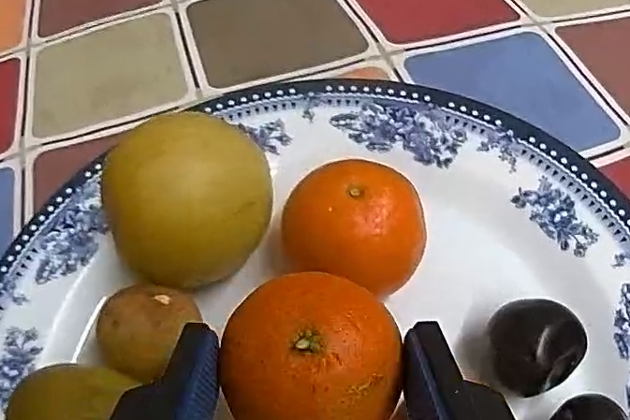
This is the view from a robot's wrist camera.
Operator: In terms of distance to the camera, which is greater: the yellowish fruit at (184, 186) or the orange at (309, 351)?
Robot: yellowish fruit
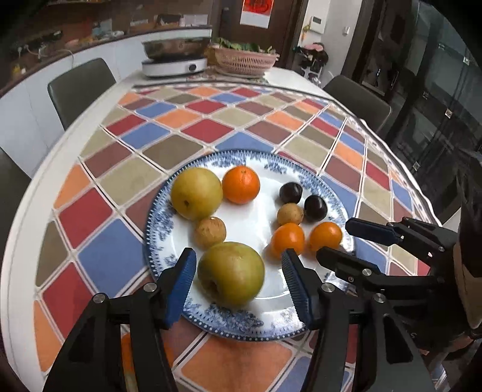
Operator: In terms of distance to the camera, which is greater: the plate at (270, 317) or the small orange at (240, 181)?
Robot: small orange
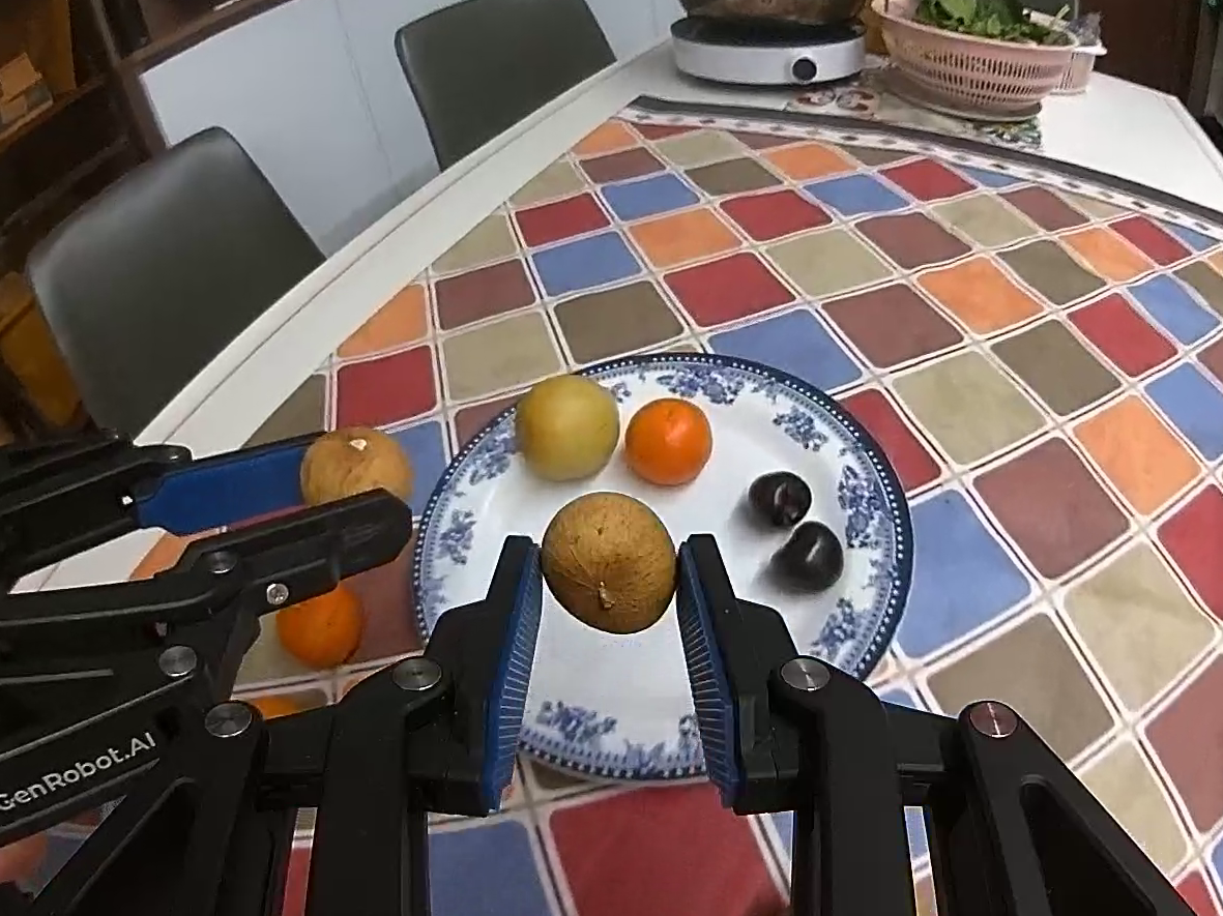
Operator: In terms of distance to the camera, which is greater: the blue-and-white plate at (607, 709) or the orange at (670, 438)?
Robot: orange
